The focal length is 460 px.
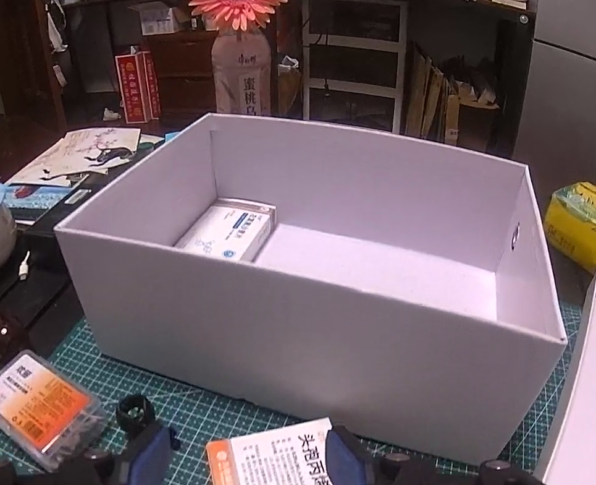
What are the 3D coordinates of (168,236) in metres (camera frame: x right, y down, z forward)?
(-0.111, -0.007, 0.386)

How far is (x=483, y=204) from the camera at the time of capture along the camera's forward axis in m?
0.38

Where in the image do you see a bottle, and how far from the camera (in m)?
[239, 63], 0.461 m

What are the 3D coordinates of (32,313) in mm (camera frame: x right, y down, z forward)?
(-232, 55, 352)

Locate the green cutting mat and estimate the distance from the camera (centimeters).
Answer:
[184,391], 28.9 centimeters

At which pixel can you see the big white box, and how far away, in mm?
[283, 324], 234 mm

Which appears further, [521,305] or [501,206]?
[501,206]

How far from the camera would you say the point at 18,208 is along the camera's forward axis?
0.45 meters

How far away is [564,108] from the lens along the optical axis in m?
1.41

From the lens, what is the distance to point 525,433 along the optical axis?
266 millimetres

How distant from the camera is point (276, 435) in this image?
0.24 m

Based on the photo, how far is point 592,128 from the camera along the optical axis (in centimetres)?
139.6

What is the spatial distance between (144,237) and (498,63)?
196.1 cm

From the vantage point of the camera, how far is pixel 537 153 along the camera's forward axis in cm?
154.5

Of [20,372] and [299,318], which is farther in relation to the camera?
[20,372]

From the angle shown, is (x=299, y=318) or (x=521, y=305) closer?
(x=299, y=318)

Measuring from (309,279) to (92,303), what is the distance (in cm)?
15.8

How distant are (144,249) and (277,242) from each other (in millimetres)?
209

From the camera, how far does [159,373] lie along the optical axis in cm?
29.9

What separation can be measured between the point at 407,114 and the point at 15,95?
2.46m
